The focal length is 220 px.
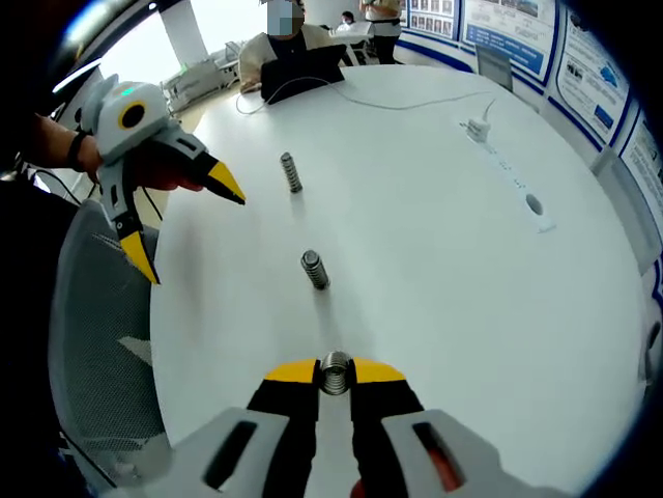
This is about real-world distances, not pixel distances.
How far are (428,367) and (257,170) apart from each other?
1.098ft

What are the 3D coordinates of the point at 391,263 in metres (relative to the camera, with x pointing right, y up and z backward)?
(0.056, -0.006, -0.214)

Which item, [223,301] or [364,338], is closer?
[364,338]

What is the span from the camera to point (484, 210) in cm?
23.3

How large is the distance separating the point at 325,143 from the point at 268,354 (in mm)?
302

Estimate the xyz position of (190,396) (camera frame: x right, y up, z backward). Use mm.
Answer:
(-161, -154, -164)

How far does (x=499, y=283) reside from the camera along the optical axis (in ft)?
0.623

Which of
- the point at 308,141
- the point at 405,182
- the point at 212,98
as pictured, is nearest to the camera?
the point at 405,182

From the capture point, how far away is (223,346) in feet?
0.623

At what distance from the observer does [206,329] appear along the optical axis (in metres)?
0.199

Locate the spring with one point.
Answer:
(334, 375)

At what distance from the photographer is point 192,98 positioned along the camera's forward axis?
101.18 inches

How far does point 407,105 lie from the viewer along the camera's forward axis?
1.191ft

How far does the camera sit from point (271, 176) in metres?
0.288

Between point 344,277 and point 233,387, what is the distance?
0.159 meters

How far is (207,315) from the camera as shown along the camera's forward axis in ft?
0.674

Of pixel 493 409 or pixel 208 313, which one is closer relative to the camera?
pixel 493 409

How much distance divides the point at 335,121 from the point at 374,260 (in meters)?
0.282
